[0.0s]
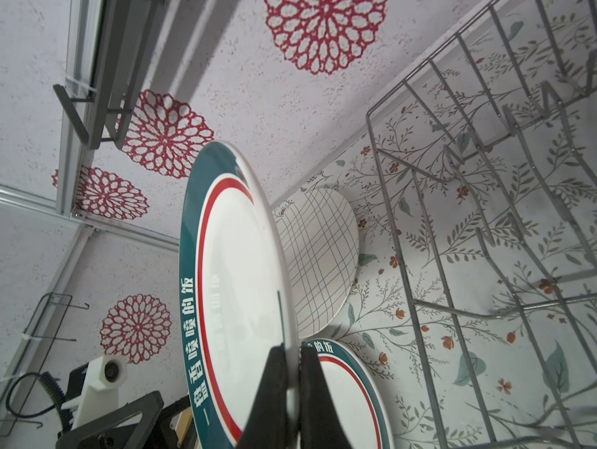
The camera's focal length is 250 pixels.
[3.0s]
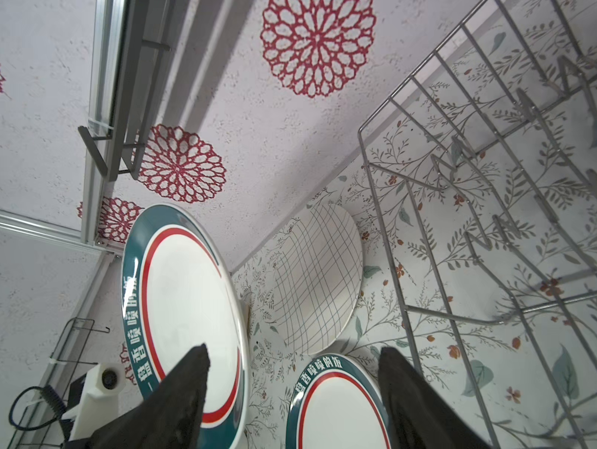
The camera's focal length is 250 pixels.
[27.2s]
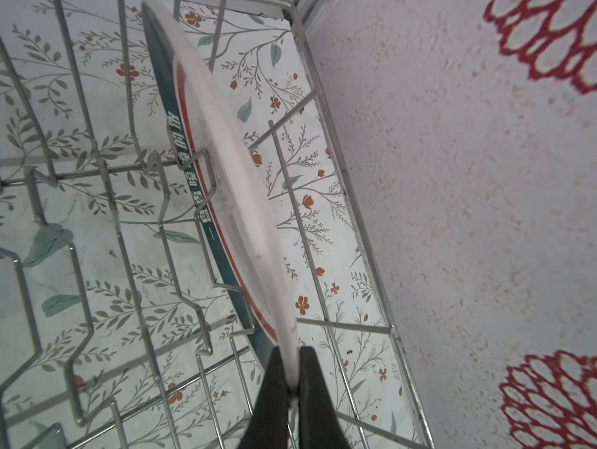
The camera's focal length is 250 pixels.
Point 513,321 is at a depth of 26.2 centimeters.
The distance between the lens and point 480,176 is 25.3 centimeters.
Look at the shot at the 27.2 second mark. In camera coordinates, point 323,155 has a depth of 31.4 centimeters.
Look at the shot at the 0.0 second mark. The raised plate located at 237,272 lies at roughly 17.6 centimeters from the camera.
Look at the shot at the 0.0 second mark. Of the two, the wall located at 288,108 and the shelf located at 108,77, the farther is the wall.
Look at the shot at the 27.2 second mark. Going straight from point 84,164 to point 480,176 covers 35.1 centimeters.
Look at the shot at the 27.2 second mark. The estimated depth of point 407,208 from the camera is 32.3 centimeters.
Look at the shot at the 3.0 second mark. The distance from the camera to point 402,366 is 8.2 centimeters.
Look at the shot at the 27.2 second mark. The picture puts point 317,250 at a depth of 28.7 centimeters.
